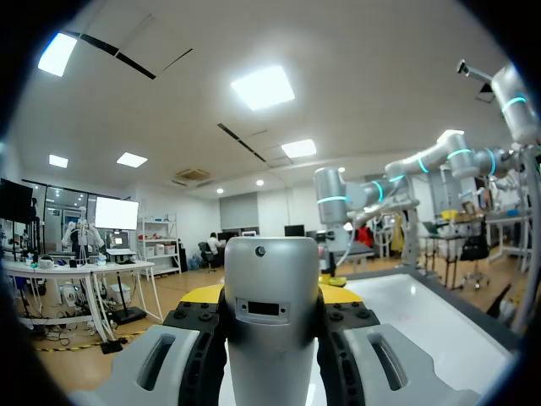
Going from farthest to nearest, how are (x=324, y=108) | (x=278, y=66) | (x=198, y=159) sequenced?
(x=198, y=159)
(x=324, y=108)
(x=278, y=66)

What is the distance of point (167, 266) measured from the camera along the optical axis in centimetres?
412.7

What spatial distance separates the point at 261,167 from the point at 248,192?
1.622 metres

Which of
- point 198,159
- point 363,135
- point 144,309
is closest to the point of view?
point 144,309

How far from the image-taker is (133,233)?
11.886 ft

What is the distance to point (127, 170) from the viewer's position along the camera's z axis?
10.312 ft

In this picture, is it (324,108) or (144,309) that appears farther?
(324,108)

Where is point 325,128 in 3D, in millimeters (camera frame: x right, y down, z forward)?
(859, -1374, 2766)

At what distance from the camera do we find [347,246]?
0.544 m

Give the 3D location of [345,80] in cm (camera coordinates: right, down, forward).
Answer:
(85.5, -155.8, 163.5)

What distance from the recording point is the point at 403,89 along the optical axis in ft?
5.023

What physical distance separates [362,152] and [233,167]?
3.038m

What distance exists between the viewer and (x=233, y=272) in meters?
0.079

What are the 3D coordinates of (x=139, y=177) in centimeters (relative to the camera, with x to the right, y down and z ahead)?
(-352.4, -83.9, 366.0)

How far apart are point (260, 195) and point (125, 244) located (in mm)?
4297

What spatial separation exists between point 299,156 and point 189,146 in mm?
2321

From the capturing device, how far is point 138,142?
7.500 ft

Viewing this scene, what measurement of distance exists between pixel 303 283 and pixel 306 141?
3397 mm

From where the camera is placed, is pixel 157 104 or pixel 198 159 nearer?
pixel 157 104

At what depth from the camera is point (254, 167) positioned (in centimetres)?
425.5

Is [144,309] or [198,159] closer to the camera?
[144,309]

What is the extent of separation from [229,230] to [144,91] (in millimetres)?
4875

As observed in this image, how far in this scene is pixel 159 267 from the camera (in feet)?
12.613
